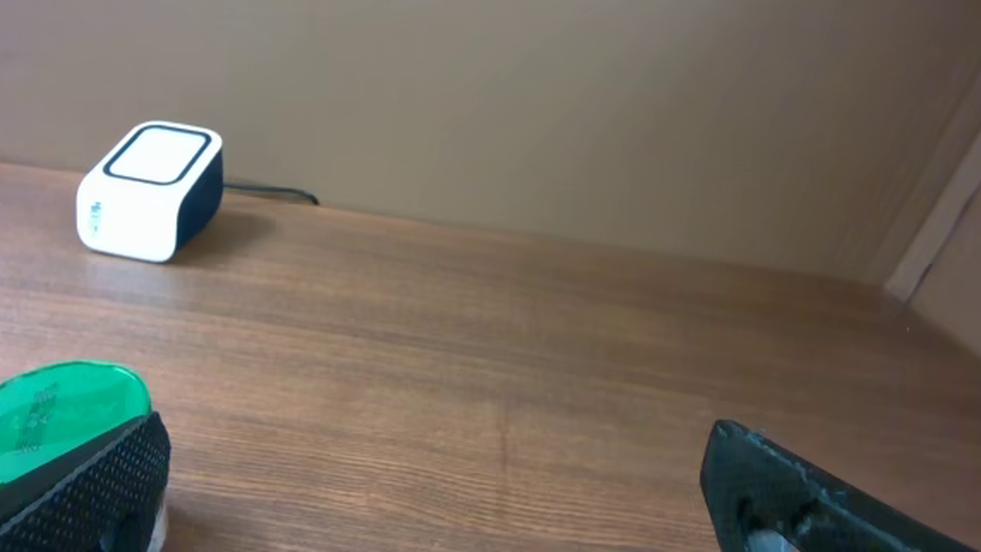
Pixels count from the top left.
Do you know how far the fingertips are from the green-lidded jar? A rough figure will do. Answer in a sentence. Measured at the fingertips, my distance to the green-lidded jar is 20 centimetres.
